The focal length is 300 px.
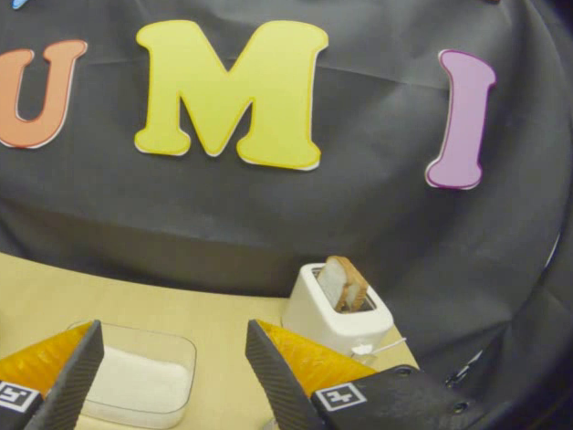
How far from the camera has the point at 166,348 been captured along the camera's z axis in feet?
1.21

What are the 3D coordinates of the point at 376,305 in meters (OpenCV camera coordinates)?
(0.154, 0.154, 0.447)

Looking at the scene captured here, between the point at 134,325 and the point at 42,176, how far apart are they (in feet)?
1.47

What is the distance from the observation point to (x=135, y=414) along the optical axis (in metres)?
0.24

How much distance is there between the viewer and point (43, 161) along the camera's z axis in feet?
1.66

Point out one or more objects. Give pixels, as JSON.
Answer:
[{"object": "clear tray", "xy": [146, 384]}, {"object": "toaster", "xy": [339, 309]}]

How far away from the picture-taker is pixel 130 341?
1.183 feet

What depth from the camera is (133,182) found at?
0.53 meters

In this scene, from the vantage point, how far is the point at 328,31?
0.43 metres

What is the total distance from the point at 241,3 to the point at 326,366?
582 mm

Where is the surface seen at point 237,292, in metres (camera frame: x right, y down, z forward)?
(-0.101, 0.194, 0.644)

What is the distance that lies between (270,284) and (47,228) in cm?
56.5

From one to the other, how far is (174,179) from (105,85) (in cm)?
27.0

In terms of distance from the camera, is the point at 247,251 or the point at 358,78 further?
the point at 247,251

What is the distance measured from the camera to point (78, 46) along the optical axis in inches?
17.10

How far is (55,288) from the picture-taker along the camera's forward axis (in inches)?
20.07

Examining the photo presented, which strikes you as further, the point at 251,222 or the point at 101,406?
the point at 251,222

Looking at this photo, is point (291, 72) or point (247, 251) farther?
point (247, 251)
